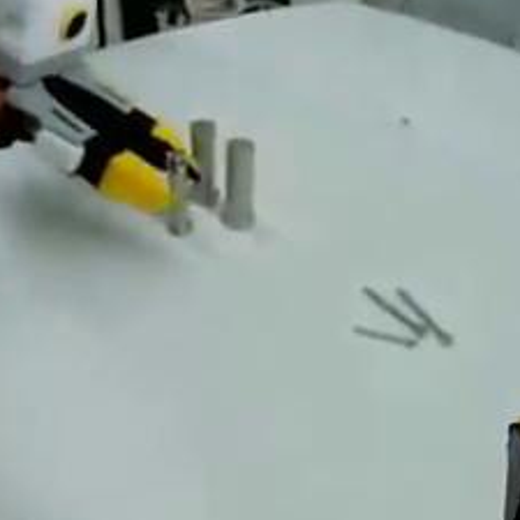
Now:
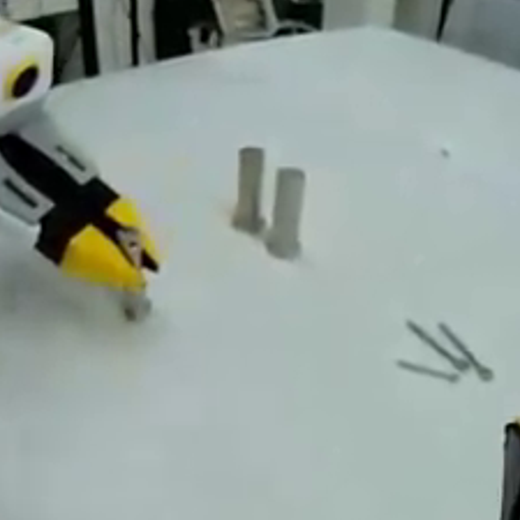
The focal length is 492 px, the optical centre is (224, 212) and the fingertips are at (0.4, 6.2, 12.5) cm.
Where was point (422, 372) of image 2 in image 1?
[380, 338]
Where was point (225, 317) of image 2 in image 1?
[182, 290]
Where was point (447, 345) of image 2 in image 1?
[405, 310]
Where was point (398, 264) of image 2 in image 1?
[357, 232]
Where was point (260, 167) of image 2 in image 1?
[211, 139]
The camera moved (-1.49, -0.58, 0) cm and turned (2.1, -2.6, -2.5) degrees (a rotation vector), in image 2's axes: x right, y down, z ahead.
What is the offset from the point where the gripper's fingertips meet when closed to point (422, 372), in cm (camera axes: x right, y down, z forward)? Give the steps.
Match in image 1: (380, 338)
Lens distortion: too large to triangulate
Depth ≈ 26.3 cm
Right of the camera ≈ 11.7 cm
Down from the camera ≈ 9.5 cm
From the fingertips = (right, down, depth) − fingertips = (11.7, 9.5, 26.3) − (0.4, 6.2, 12.5) = (11.3, 3.3, 13.8) cm
Between the fingers? no
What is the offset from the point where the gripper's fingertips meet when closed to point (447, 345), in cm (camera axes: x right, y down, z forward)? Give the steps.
Match in image 1: (405, 310)
Lens distortion: too large to triangulate
Depth ≈ 28.0 cm
Right of the camera ≈ 14.1 cm
Down from the camera ≈ 8.4 cm
From the fingertips = (right, down, depth) − fingertips = (14.1, 8.4, 28.0) − (0.4, 6.2, 12.5) = (13.7, 2.2, 15.5) cm
Between the fingers? no
